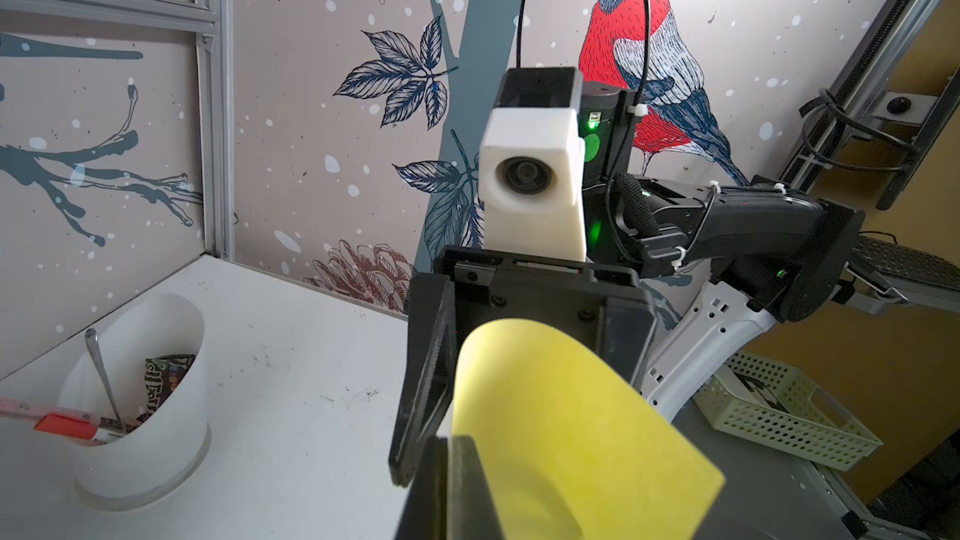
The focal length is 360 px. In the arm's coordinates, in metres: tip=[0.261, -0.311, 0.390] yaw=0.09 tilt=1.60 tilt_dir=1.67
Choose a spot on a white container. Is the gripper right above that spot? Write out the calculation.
White container: at (126, 472)
Going straight down, the gripper lands at: (455, 451)
Offset right in the picture ≈ -0.250 m
Offset up in the picture ≈ 0.159 m, ignoring height (the point only appears below the landing spot because of the viewpoint)
Picture right, in the arm's axes = (cos(yaw), sin(yaw)) = (cos(0.09), sin(0.09)) = (0.996, 0.090)
Picture up, in the arm's axes = (-sin(yaw), cos(yaw)) = (-0.090, 0.996)
Move = offset right × picture right + offset up × picture up = -0.250 × (0.996, 0.090) + 0.159 × (-0.090, 0.996) = (-0.263, 0.136) m
Target = tip + move = (0.261, -0.311) + (-0.263, 0.136) = (-0.002, -0.175) m
Length of the move = √((-0.263)² + 0.136²) = 0.296 m
Lined up (within 0.02 m)? 0.296 ≥ 0.02, so no
